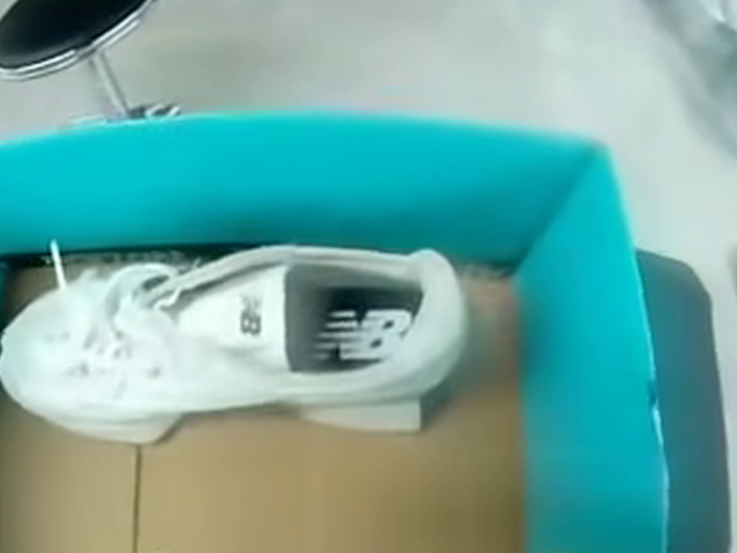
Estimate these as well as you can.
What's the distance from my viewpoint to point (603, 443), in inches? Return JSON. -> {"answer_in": 8.5}
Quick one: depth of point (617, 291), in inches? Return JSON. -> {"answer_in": 8.4}
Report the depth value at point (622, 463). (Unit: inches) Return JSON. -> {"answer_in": 7.7}
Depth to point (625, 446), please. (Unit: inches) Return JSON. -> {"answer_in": 7.7}
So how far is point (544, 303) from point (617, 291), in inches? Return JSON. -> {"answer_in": 3.6}
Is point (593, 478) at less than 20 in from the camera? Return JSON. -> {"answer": true}
